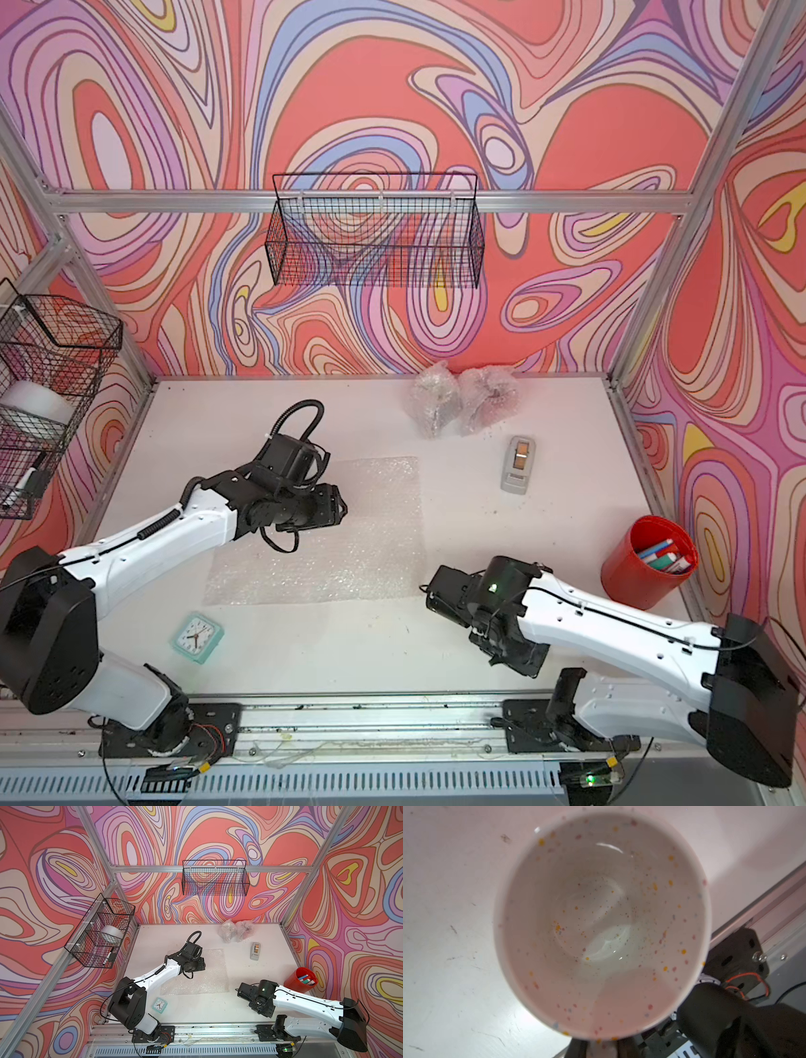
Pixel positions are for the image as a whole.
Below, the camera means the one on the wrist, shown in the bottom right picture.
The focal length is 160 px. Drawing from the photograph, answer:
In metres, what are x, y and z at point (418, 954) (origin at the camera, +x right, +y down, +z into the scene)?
(-0.161, 0.018, 0.138)

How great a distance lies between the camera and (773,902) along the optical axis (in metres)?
0.187

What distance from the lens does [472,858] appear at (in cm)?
13.4

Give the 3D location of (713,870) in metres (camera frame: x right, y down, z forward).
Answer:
(0.115, -0.060, 0.169)

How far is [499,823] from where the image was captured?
0.134m

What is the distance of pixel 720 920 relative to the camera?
180 millimetres

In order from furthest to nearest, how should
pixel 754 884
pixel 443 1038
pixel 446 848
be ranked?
1. pixel 754 884
2. pixel 443 1038
3. pixel 446 848

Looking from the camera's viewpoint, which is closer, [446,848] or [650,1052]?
[446,848]

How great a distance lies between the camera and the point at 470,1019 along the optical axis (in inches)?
6.06

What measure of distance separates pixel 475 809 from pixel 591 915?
4.72 inches

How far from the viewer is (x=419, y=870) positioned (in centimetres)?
13.0

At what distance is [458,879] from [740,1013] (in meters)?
0.246

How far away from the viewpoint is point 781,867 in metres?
0.183

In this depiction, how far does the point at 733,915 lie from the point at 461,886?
0.271 metres

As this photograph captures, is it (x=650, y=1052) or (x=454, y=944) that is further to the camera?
(x=650, y=1052)

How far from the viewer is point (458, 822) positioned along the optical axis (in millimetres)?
129

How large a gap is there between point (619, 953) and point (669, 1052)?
0.148 metres
